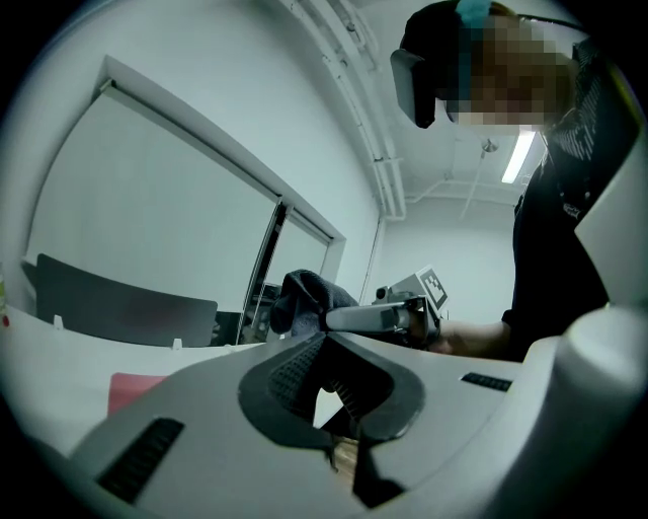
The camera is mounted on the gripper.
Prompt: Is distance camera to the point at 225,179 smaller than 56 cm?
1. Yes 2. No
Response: 2

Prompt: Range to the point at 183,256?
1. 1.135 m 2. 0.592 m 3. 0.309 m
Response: 2

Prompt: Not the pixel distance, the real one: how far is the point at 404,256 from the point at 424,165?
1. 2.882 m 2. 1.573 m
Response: 2

